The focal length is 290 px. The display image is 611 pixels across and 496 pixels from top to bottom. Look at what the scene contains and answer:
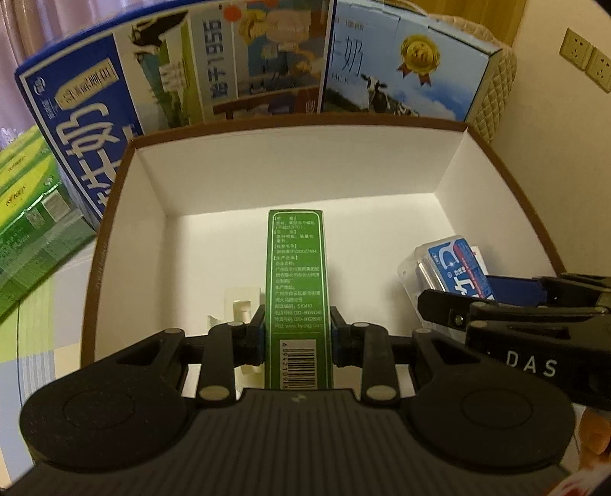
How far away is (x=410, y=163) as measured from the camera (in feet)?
0.959

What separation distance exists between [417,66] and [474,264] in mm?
224

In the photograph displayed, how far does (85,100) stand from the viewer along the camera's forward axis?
16.2 cm

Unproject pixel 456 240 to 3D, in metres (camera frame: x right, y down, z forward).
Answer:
(0.105, -0.002, 0.169)

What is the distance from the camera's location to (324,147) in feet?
0.848

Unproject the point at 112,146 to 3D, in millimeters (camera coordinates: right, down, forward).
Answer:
(-173, -89, 212)

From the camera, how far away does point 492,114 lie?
1.807 ft

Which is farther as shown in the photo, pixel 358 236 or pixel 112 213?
pixel 358 236

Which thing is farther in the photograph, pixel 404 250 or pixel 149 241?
pixel 404 250

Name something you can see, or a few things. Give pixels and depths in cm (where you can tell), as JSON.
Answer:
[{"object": "green shrink-wrapped pack", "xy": [31, 229]}, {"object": "narrow green carton", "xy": [296, 267], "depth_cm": 13.3}, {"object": "cream plastic insert", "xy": [237, 305], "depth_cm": 23.3}, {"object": "dark blue milk carton", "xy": [96, 126], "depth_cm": 18.7}, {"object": "blue floss-pick case", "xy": [455, 263], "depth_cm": 15.9}]

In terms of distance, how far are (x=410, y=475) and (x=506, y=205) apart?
0.270 meters

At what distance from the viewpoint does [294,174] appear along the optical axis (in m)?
0.281

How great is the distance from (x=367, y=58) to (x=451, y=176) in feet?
0.575

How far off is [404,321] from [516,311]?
0.563ft

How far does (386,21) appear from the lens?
0.231 meters

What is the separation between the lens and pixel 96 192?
0.791 ft

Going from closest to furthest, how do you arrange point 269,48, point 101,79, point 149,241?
point 101,79 < point 269,48 < point 149,241

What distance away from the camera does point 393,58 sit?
261mm
